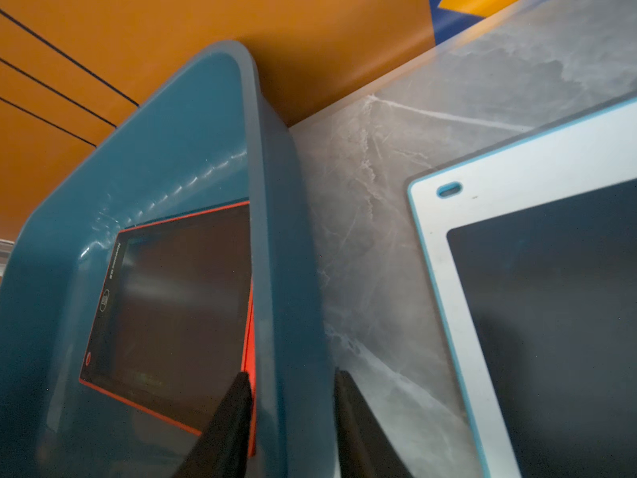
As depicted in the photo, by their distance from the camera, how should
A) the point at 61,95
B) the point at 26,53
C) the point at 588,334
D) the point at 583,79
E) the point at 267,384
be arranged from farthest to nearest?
the point at 61,95
the point at 26,53
the point at 583,79
the point at 588,334
the point at 267,384

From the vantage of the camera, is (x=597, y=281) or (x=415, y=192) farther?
(x=415, y=192)

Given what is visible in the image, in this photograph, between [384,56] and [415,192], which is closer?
[415,192]

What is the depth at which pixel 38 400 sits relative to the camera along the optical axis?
0.251 metres

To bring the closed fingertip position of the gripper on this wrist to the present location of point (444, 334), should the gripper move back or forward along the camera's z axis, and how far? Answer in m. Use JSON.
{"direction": "forward", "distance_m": 0.030}

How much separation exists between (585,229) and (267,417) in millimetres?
133

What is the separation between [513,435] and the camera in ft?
0.350

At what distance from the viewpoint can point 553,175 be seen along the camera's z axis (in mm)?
122

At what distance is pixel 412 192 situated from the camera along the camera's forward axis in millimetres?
145

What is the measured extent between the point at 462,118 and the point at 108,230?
348mm

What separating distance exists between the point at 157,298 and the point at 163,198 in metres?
0.091

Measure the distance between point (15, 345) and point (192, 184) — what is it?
0.247 meters

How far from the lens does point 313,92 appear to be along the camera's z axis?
0.700 ft

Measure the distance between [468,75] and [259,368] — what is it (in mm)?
173

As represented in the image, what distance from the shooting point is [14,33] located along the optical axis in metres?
0.145

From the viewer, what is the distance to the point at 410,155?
0.156 m

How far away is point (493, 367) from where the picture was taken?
4.52 inches

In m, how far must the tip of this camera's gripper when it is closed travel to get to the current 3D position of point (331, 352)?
0.054

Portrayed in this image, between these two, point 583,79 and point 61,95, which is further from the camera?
point 61,95

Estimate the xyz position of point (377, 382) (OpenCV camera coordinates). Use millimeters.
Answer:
(28, 64, 134)

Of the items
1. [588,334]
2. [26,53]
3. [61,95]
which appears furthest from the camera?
[61,95]

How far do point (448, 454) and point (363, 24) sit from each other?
0.722ft

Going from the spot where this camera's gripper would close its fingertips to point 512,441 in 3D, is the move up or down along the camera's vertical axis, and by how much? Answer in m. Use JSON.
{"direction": "down", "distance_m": 0.020}

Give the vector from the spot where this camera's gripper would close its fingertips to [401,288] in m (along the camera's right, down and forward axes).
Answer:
(0.049, -0.026, 0.044)

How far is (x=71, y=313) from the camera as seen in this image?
0.936 ft

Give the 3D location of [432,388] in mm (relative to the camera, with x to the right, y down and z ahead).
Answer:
(49, 60, 123)

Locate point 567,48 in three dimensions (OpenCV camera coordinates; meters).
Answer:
(0.115, -0.083, 0.136)
